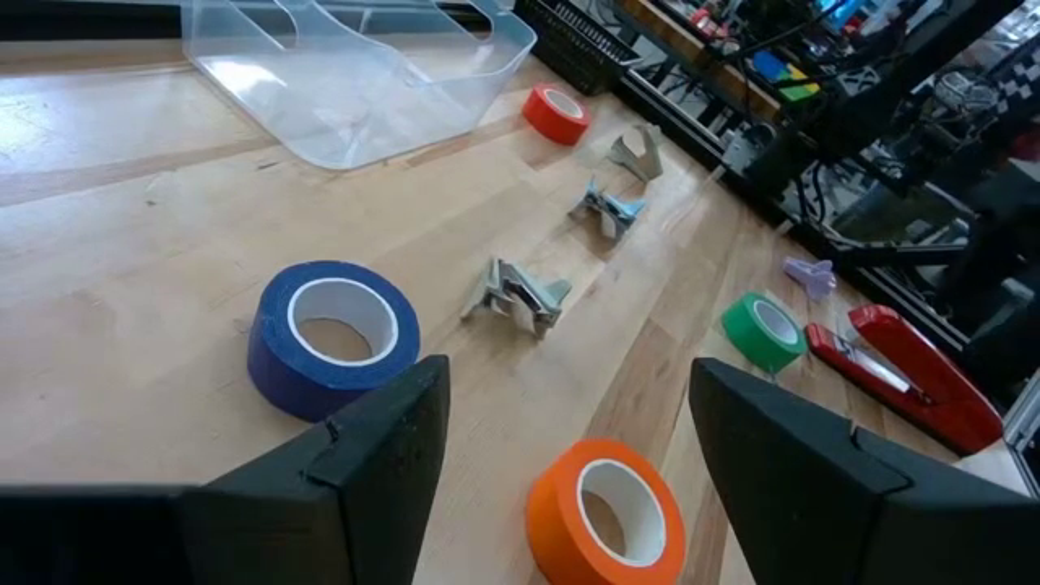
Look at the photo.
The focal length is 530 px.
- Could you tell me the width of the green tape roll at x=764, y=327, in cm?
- 6.1 cm.
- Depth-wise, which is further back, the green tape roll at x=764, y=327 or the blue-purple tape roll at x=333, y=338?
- The green tape roll.
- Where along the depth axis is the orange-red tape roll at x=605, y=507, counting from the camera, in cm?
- 23.5 cm.
